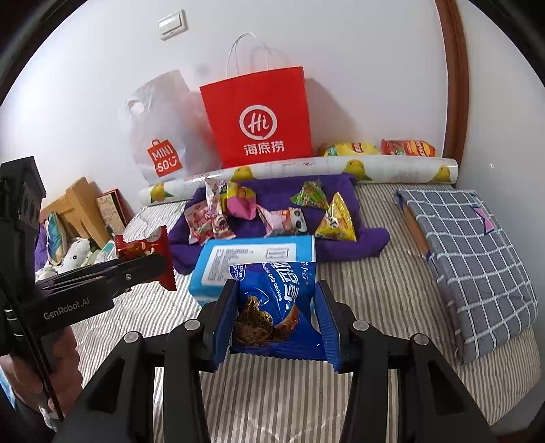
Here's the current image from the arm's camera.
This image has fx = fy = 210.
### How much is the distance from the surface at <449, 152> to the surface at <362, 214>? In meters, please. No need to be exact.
0.47 meters

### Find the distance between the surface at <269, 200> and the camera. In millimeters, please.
447 millimeters

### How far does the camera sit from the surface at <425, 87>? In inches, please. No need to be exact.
15 inches

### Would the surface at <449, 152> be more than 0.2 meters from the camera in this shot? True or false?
True

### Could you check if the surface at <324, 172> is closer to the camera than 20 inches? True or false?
True

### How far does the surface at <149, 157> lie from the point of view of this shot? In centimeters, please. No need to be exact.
47 centimeters

